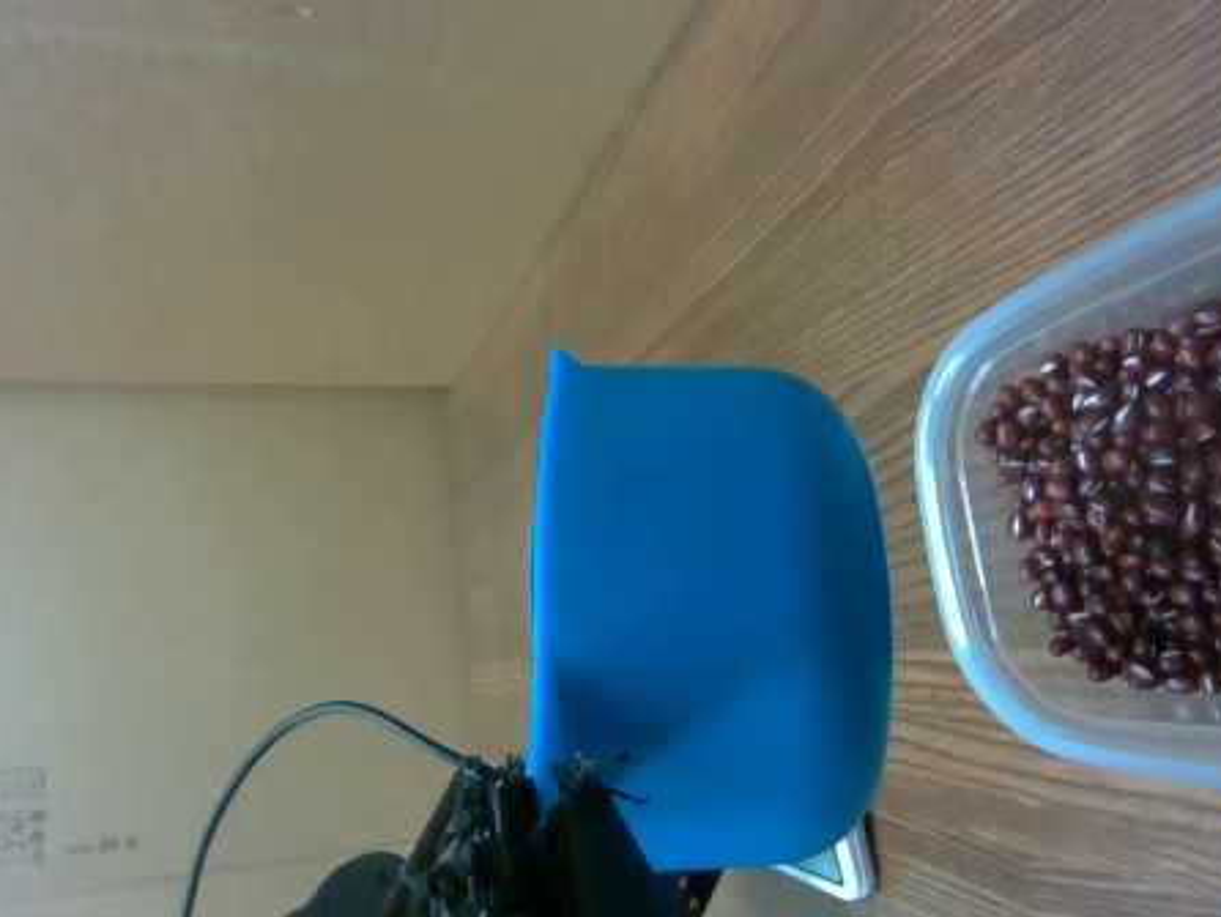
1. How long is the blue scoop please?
63 mm
